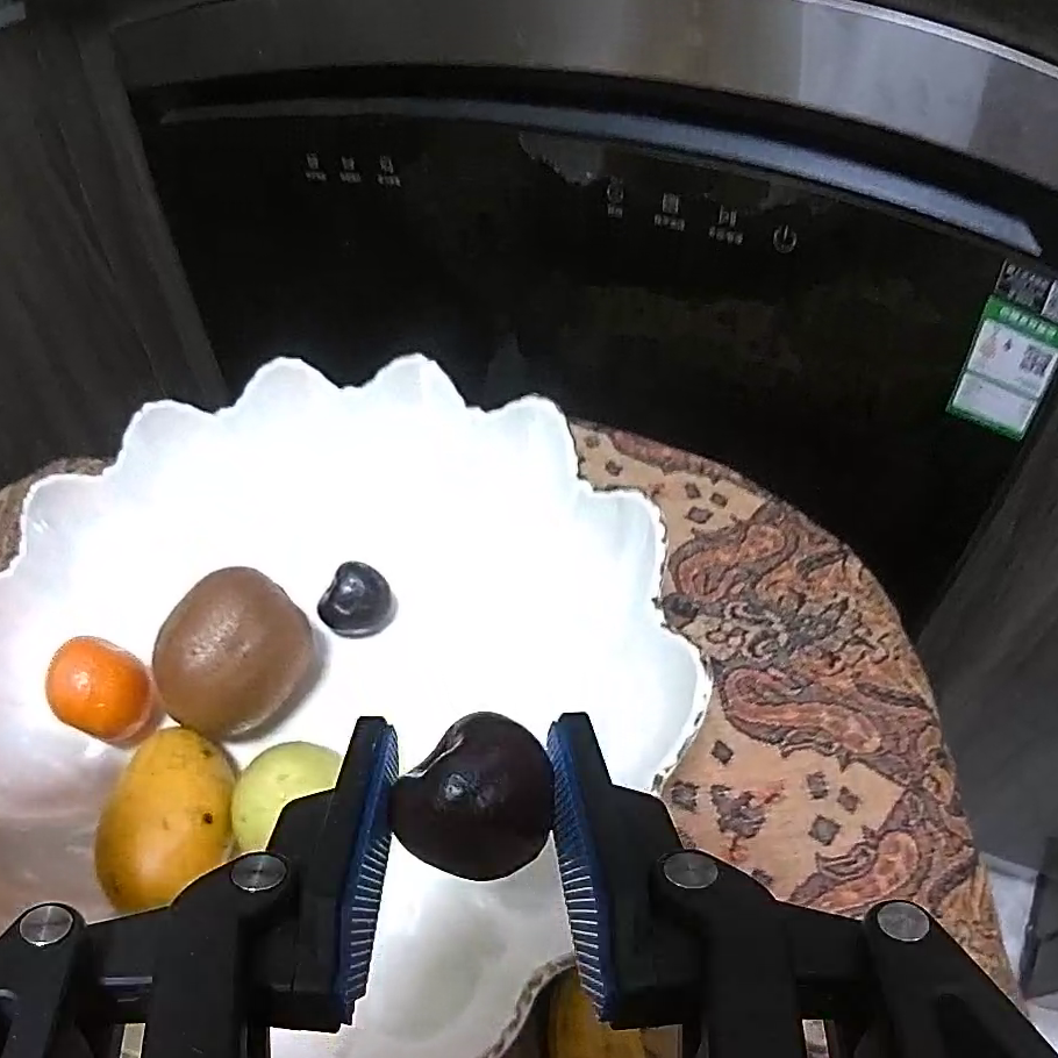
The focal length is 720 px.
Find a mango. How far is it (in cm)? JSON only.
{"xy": [164, 831], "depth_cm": 20.8}
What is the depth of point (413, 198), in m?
0.371
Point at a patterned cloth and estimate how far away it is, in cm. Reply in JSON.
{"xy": [798, 631], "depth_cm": 27.5}
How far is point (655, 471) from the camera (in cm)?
34.0
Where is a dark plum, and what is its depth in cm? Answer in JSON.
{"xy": [474, 812], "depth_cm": 10.1}
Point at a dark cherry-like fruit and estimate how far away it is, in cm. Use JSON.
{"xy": [356, 610], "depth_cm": 27.8}
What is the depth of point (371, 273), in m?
0.432
